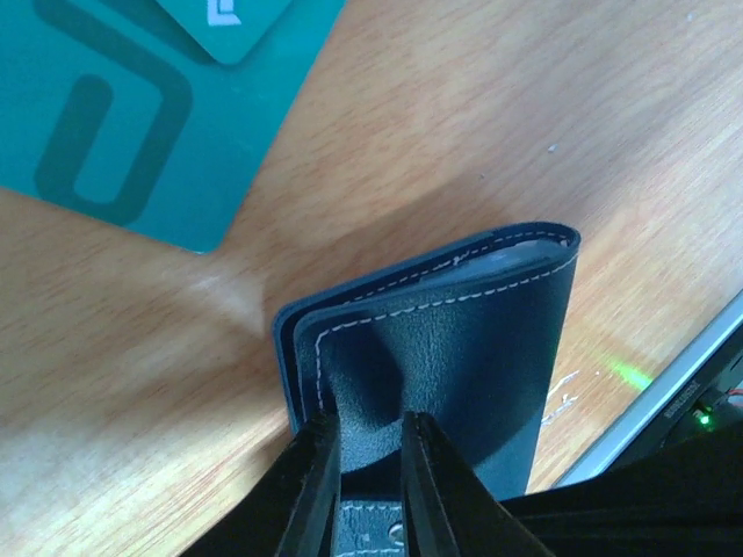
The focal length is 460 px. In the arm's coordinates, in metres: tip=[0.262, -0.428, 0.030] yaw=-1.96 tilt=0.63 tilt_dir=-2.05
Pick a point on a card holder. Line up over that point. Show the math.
Card holder: at (447, 333)
Where the gripper would land: (361, 425)
Offset right in the image ≈ 0.021 m
Offset up in the image ≈ 0.017 m
Image right, in the arm's axes = (cos(yaw), sin(yaw)) = (cos(-1.96), sin(-1.96)) = (-0.379, -0.925)
Image up, in the arm's axes = (-sin(yaw), cos(yaw)) = (0.925, -0.379)
Move = offset right × image right + offset up × image up = 0.021 × (-0.379, -0.925) + 0.017 × (0.925, -0.379) = (0.008, -0.026) m
Target = tip + move = (0.262, -0.428) + (0.008, -0.026) = (0.270, -0.454) m
Length of the move = √(0.008² + (-0.026)²) = 0.027 m
Lined up before the move (within 0.02 m)? 0.027 ≥ 0.02, so no
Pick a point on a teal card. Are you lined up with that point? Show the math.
Teal card: at (145, 107)
Where the gripper would land: (361, 425)
Offset right in the image ≈ -0.027 m
Offset up in the image ≈ 0.066 m
Image right, in the arm's axes = (cos(yaw), sin(yaw)) = (cos(-1.96), sin(-1.96)) = (-0.379, -0.925)
Image up, in the arm's axes = (-sin(yaw), cos(yaw)) = (0.925, -0.379)
Move = offset right × image right + offset up × image up = -0.027 × (-0.379, -0.925) + 0.066 × (0.925, -0.379) = (0.071, 0.000) m
Target = tip + move = (0.262, -0.428) + (0.071, 0.000) = (0.333, -0.428) m
Length of the move = √(0.071² + 0.000²) = 0.071 m
Lined up (within 0.02 m)? 0.071 ≥ 0.02, so no
